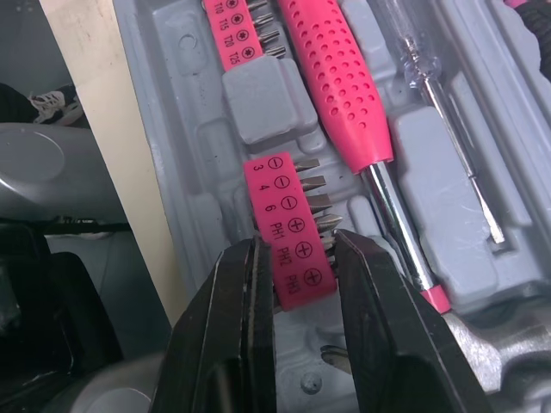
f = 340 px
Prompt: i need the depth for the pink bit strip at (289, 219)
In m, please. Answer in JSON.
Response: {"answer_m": 0.099}

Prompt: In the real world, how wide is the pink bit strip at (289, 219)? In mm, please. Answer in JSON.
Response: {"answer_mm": 16}

